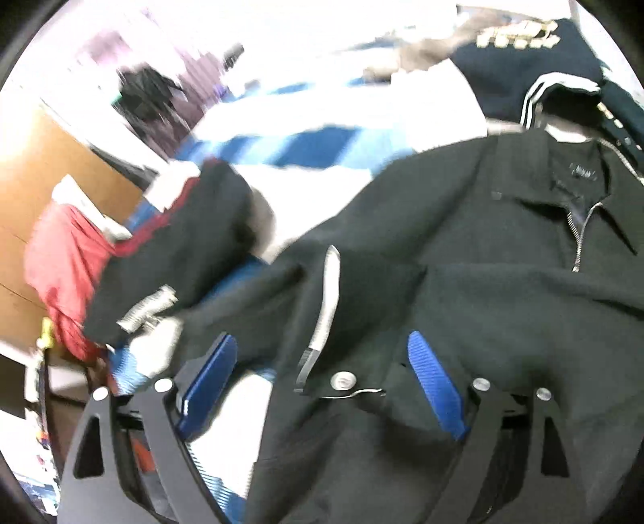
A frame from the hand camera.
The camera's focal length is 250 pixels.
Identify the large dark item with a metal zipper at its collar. It is a black jacket.
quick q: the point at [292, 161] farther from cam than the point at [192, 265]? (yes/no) Yes.
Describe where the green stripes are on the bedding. The bedding's stripes are blue and white, not green.
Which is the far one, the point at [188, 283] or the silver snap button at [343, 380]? point at [188, 283]
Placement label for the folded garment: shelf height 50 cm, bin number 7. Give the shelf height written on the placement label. 50 cm
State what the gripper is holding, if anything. Nothing, its jaws are open.
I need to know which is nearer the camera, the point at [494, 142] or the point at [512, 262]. point at [512, 262]
